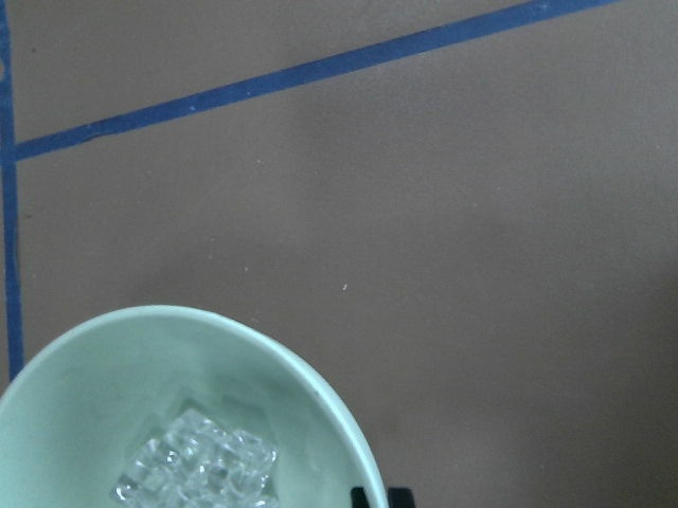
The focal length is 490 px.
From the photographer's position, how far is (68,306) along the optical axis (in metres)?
0.25

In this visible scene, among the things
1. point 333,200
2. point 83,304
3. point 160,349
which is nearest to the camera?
point 160,349

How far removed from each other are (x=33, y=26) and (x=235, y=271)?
0.19 metres

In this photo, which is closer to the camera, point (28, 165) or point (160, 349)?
point (160, 349)

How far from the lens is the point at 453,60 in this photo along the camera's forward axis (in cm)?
21.9

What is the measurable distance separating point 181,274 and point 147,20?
138 millimetres

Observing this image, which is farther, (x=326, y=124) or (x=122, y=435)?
(x=326, y=124)

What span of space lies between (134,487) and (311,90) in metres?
0.19

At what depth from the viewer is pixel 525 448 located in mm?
194

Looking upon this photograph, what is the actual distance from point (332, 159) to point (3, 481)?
184 mm

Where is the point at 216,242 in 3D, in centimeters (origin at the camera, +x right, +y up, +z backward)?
(-5.9, 0.5, -23.5)

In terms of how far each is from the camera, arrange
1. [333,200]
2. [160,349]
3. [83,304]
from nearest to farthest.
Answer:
[160,349] → [333,200] → [83,304]

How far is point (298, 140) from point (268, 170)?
0.066ft

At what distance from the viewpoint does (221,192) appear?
0.779 ft

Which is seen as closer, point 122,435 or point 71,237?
point 122,435

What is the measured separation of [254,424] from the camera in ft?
0.65

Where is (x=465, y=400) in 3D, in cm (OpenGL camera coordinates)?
(5.2, -6.1, -20.2)

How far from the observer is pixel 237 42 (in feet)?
0.80

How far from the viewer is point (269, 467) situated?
0.20 metres

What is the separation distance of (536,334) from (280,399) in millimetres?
106

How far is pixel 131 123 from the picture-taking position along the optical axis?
25.3 cm

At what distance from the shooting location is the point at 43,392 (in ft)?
0.62

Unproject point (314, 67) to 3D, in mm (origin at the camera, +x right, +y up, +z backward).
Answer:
(-13, 89, -234)
